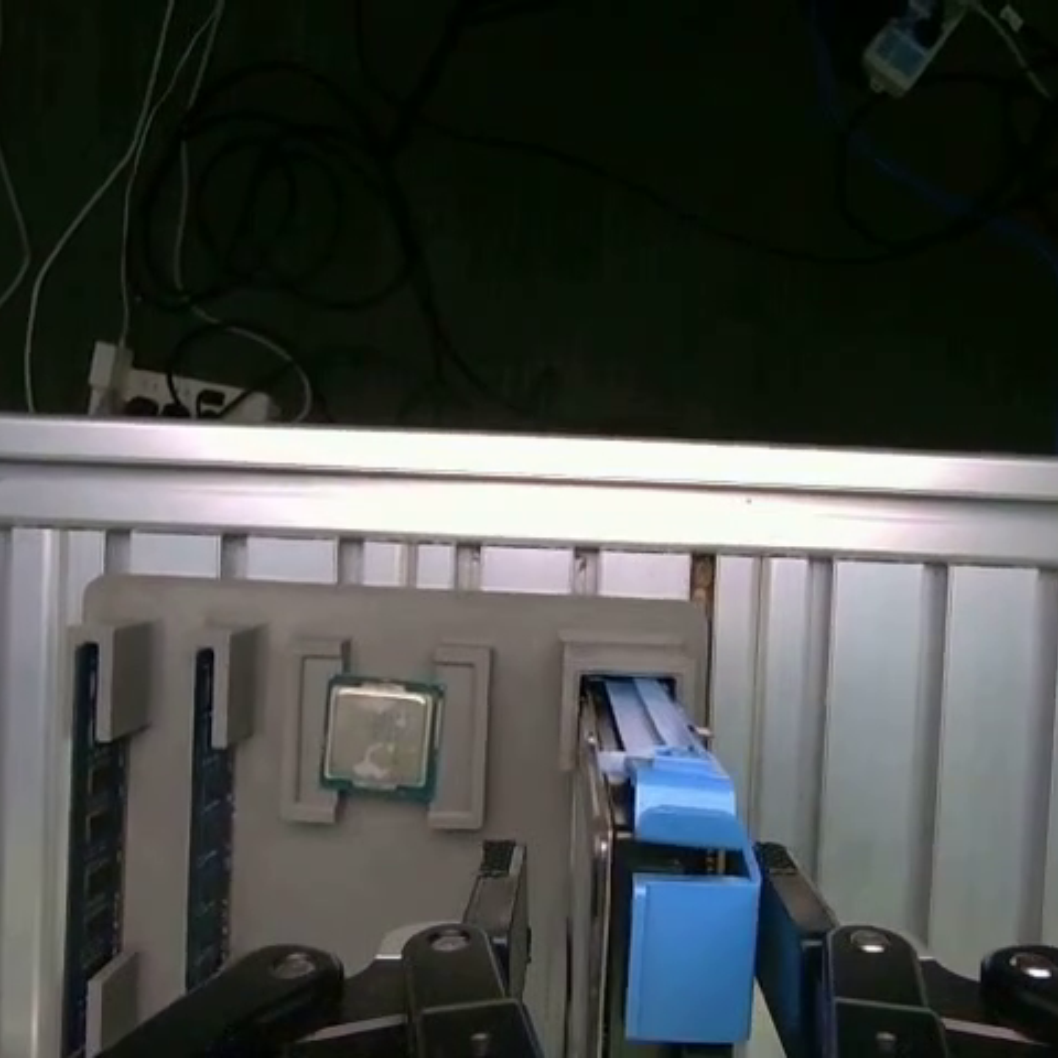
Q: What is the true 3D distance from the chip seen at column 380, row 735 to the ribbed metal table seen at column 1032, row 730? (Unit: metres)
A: They're about 0.220 m apart.
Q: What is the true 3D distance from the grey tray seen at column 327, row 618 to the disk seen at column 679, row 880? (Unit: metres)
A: They're about 0.180 m apart.
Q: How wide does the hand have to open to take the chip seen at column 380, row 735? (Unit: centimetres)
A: Close to 3.4 cm.
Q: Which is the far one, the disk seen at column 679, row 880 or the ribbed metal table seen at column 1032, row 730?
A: The ribbed metal table, it's more distant.
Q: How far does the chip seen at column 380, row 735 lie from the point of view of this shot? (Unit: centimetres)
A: 27.5 cm.
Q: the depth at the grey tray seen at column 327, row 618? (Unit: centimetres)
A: Close to 28.5 cm.
